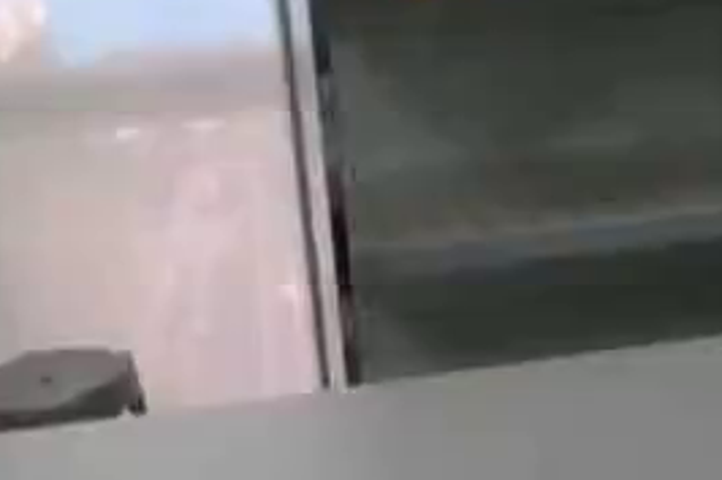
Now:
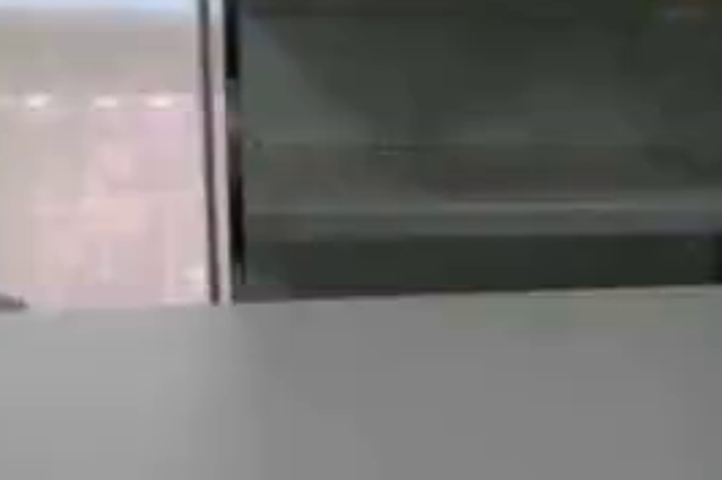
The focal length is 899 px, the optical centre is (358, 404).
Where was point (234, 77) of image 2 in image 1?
[328, 108]
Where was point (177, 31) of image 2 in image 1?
[263, 63]
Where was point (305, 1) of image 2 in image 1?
[392, 18]
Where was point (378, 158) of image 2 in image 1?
[482, 174]
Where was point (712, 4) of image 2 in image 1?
out of view
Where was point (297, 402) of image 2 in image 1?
out of view
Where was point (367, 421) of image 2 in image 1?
out of view
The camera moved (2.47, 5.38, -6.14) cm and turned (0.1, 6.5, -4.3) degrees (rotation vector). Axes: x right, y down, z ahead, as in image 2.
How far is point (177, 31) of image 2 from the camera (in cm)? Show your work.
Same point in image 1: (263, 63)
Lens distortion: small
Corrected for the turn = (263, 63) rotated by (-0.1, -6.5, 4.3) degrees = (185, 49)
Parallax in y = 49 - 31 = 18 px
Pixels from centre = 49 - 404 = -355 px
Depth = (focal length · move down - pixels from centre · move ahead) / parallax = (899 · 5.38 - (-355) · (-6.14)) / 18 = (4836.62 - 2179.7) / 18 = 2656.92 / 18 = 147.6 cm
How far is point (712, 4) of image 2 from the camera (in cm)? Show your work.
Same point in image 1: out of view, so can't triangulate
Depth by eye ≈ 146.6 cm
